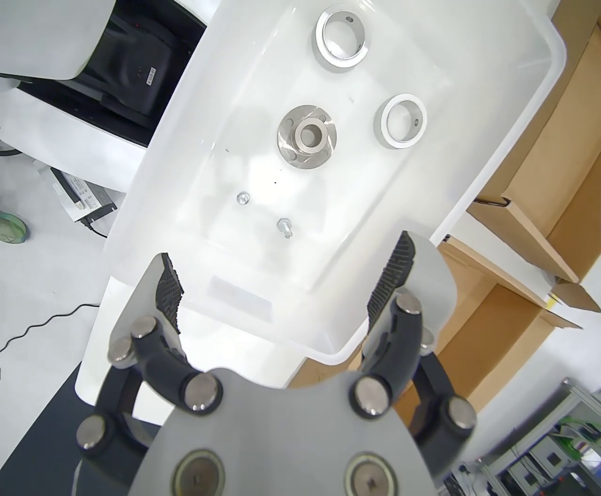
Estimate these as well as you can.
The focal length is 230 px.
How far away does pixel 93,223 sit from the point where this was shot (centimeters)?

About 84.7 cm.

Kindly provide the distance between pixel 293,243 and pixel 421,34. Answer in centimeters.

~24.0 cm

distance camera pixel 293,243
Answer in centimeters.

The depth is 25.1 cm.

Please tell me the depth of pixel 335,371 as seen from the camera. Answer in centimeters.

Approximately 25.0 cm.

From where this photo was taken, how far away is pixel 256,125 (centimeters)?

The camera is 20.6 cm from pixel 256,125.

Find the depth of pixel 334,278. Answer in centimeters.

Its depth is about 27.4 cm.

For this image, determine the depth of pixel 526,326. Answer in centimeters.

26.5 cm from the camera.

